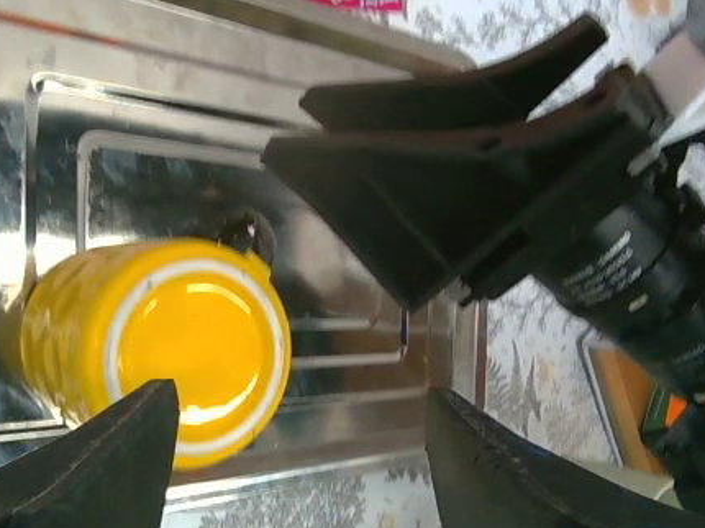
Operator: If the hand sits mid-frame, which side of it, right or left, has more room to spare because of the yellow mug at pixel (184, 309)? Format: JSON
Robot: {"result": "right"}
Operator: If a hand at the photo's centre reaches for the metal tray at pixel (64, 87), does it go left or right? Format: JSON
Robot: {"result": "left"}
